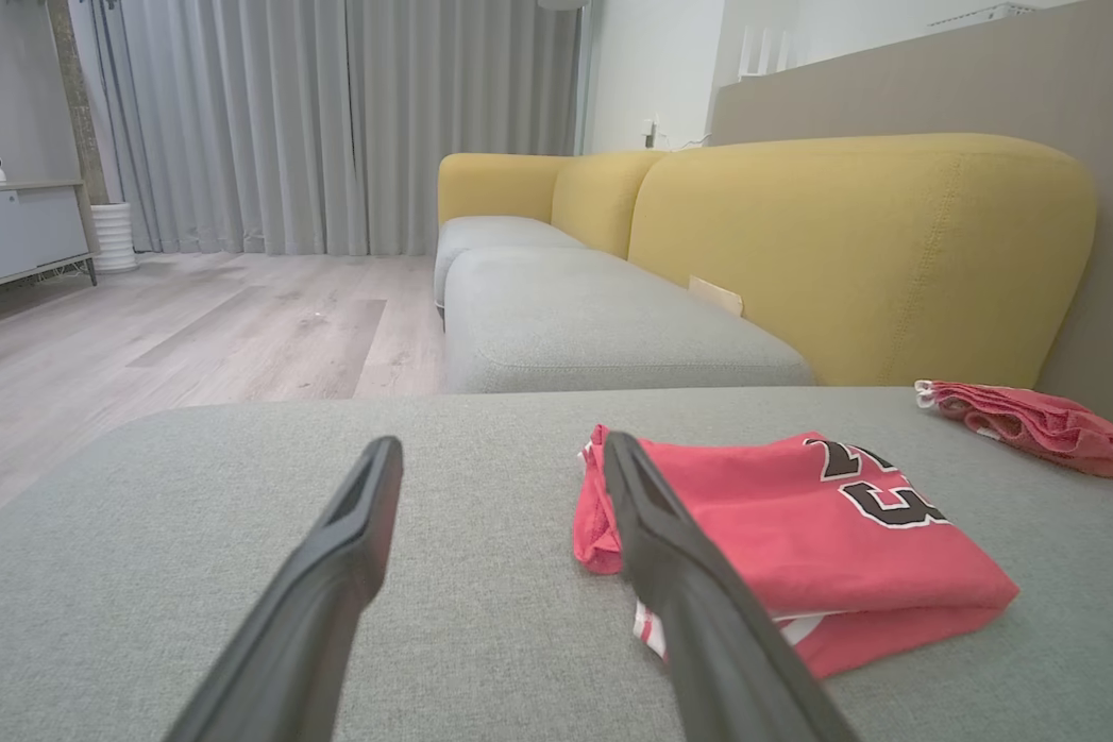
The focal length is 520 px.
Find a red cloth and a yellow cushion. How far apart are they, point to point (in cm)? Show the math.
Red cloth: pixel (1035, 421), depth ≈ 42.0 cm
Yellow cushion: pixel (894, 242), depth ≈ 71.8 cm
Difference across the image ≈ 26.6 cm
Depth difference = 71.8 − 42.0 = 29.8 cm
Total distance = √(difference across the image² + depth difference²) = √(26.6² + 29.8²) = 39.9 cm
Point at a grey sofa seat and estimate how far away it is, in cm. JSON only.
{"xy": [568, 322], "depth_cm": 84.8}
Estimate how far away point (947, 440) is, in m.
0.452
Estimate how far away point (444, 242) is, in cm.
211.0
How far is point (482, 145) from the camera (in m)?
3.587
